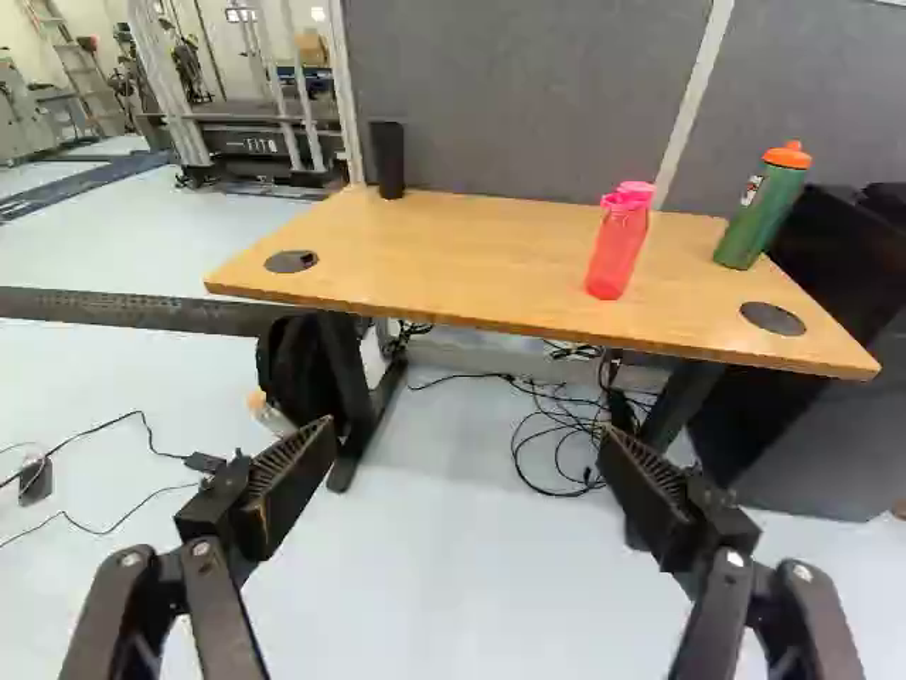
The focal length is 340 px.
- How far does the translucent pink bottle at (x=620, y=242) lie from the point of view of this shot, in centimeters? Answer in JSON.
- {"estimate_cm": 49.5}
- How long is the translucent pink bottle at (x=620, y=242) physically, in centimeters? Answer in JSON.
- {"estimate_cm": 17.1}
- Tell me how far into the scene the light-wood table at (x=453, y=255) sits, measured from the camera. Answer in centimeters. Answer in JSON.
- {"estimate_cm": 66.1}
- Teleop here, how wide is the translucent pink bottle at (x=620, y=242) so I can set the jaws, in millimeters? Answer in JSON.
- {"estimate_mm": 66}
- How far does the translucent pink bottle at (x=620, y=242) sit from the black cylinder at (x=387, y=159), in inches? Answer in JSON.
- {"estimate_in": 24.5}
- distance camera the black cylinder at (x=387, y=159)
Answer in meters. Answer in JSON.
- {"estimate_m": 0.826}
